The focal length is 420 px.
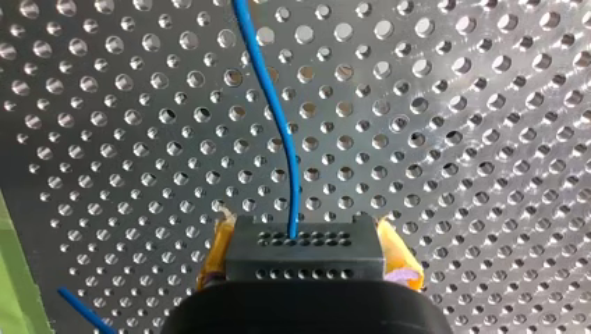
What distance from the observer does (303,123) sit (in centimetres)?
23.7

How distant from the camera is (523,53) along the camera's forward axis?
214 mm

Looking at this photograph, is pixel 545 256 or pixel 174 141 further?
pixel 545 256

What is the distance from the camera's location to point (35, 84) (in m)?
0.23

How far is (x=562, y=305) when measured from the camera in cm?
28.9

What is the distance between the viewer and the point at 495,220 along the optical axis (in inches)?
10.26

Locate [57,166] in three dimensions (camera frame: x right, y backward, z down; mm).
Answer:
(-146, -258, -8)

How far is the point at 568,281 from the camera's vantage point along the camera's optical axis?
0.28 m

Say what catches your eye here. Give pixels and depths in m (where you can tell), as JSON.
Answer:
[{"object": "blue cable", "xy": [279, 118]}, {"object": "connector", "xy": [307, 255], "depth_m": 0.108}]

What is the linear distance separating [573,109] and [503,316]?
152mm

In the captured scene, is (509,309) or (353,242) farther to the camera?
(509,309)

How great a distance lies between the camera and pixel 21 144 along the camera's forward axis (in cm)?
25.2

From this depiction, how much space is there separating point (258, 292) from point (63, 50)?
205 mm

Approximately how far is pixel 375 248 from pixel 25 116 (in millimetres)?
229

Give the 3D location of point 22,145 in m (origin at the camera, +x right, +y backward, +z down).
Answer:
(-0.164, -0.252, -0.020)

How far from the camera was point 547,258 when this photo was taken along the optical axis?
0.27 meters

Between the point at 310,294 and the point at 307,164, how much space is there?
0.554ft
